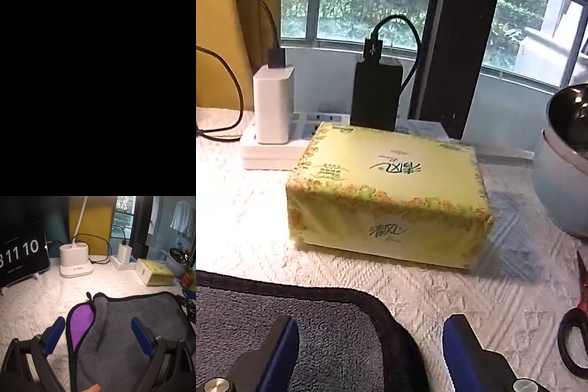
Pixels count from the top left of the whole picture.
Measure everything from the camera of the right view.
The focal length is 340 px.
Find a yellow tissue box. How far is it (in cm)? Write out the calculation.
Location: (391, 198)
Opposite edges: (287, 179), (493, 211)
Size in pixels = sqrt((493 - 287)**2 + (211 - 179)**2) = 208 px
Actual size ~ 12.0 cm
Depth = focal length * actual size / size in pixels = 340 * 12.0 / 208 = 19.6 cm
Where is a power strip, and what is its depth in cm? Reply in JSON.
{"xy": [276, 155], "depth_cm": 27.2}
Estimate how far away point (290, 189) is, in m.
0.187
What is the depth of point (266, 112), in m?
0.249
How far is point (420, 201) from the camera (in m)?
0.187
